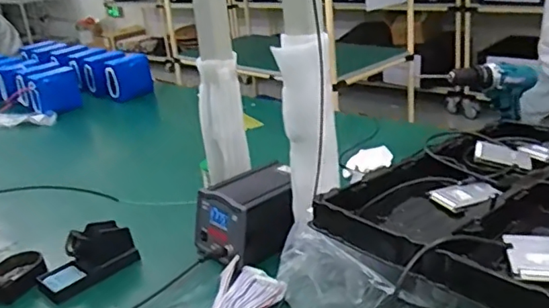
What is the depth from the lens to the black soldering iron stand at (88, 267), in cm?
86.9
